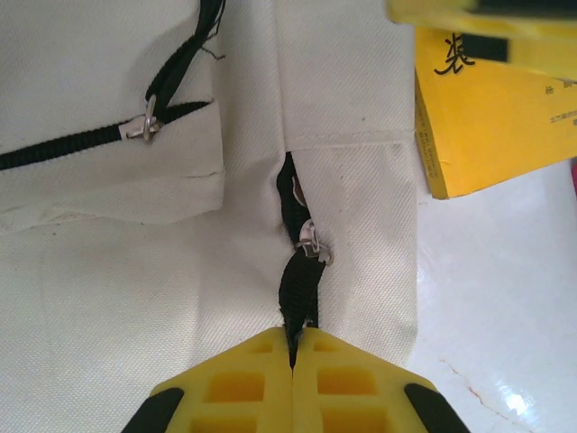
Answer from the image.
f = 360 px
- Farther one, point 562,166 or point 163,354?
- Point 562,166 is more distant.
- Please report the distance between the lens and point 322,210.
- It's about 11.8 cm away.
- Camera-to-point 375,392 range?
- It's 6.3 cm away.
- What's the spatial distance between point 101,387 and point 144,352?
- It comes to 2.1 cm.
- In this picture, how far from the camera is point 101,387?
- The depth is 13.3 cm.
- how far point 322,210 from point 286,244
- roughly 2.0 cm
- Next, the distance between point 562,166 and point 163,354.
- It's about 19.7 cm.
